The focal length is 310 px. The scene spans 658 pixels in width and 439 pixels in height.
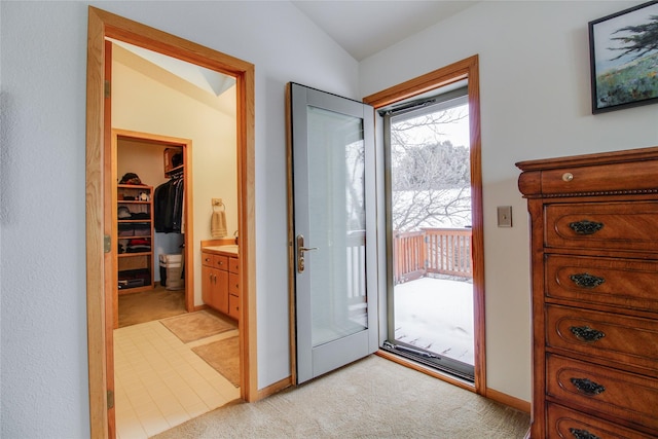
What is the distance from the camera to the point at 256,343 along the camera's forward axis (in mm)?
2043

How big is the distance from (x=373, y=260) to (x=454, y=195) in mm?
880

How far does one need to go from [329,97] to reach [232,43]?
742 mm

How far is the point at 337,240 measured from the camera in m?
2.45

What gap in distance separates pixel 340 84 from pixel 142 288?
4588 mm

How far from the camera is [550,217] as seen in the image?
4.32ft

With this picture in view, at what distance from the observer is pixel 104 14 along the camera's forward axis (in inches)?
58.9

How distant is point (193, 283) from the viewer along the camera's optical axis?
3.96m

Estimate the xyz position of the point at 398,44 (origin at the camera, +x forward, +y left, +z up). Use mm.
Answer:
(2465, -552, 1390)

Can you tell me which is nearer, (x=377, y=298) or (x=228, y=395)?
(x=228, y=395)

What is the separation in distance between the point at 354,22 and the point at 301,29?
395 millimetres

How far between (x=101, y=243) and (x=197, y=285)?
2.68 metres

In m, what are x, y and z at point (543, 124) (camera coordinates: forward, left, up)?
(1.76, -1.22, 0.54)

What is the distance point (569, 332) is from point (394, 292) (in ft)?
5.41

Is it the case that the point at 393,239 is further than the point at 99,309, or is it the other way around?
the point at 393,239

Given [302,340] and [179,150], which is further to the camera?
[179,150]

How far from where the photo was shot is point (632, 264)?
1162 mm

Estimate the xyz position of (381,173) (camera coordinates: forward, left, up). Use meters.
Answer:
(2.80, -0.48, 0.42)

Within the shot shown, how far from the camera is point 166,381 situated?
7.59 feet

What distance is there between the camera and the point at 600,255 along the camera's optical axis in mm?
1219

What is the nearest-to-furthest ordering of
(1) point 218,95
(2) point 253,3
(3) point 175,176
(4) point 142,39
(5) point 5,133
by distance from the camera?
(5) point 5,133, (4) point 142,39, (2) point 253,3, (1) point 218,95, (3) point 175,176

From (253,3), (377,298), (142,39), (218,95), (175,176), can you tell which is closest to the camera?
(142,39)

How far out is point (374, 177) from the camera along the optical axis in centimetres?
269
